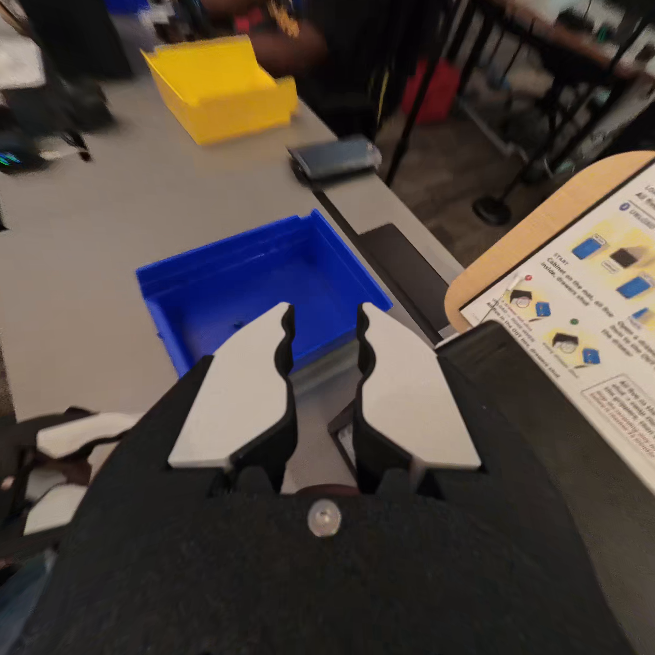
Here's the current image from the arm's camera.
Give the 3D distance separating the instruction board located at (x=581, y=311) and pixel (x=61, y=584). Report lengths in cm.
=> 39.6
Camera-to-instruction board located at (x=581, y=311) range in cm?
=> 28.6
Tell me how far into the scene pixel (x=181, y=46) sits, measured from the camera. Report lengths in cm.
=> 71.5
Work out how far pixel (x=199, y=197) is from the camera's viewpoint. Report lengths in cm.
=> 56.6
Pixel (x=91, y=8) vs pixel (x=231, y=12): is the first one nearer the camera? (yes/no)
=> yes
I want to know how far pixel (x=484, y=103) is from the camera. Report lengths in cm.
=> 240.7
